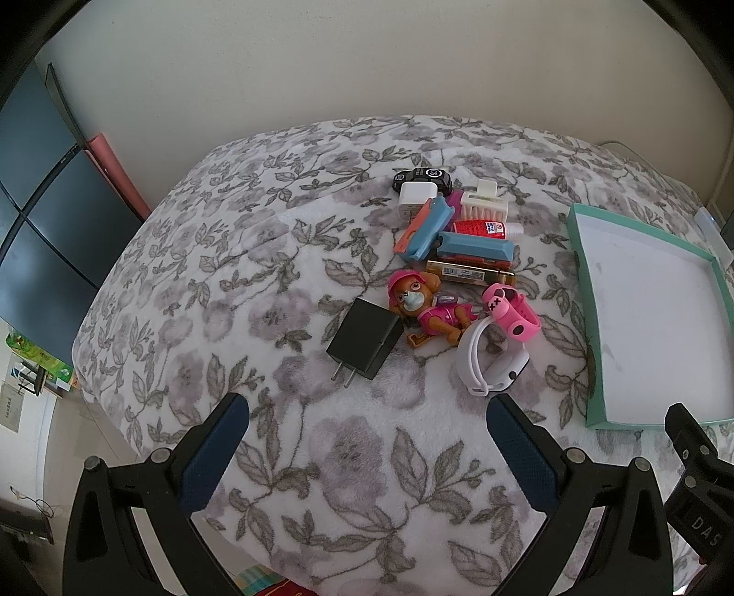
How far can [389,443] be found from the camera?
7.62 inches

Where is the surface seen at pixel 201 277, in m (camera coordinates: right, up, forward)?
(-0.226, 0.052, 0.336)

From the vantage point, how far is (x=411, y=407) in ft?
0.67

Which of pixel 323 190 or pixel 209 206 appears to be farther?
pixel 209 206

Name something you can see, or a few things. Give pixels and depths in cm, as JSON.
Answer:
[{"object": "toy dog", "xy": [427, 311], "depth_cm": 21.6}]

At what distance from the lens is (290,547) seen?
16.0 centimetres

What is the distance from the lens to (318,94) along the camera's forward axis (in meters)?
0.49

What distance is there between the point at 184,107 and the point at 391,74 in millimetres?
667

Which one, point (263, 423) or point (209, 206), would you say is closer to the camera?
point (263, 423)

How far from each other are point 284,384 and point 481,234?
0.23 metres

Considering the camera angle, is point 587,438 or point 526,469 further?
point 587,438

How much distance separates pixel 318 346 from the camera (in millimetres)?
246

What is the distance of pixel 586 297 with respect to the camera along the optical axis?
0.641 feet

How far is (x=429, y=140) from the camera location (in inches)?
15.36

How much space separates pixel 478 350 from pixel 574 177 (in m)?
0.32

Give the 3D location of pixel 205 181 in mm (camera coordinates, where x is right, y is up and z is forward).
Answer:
(-369, 306, 517)

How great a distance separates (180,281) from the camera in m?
0.34

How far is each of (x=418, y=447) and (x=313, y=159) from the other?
0.46 meters
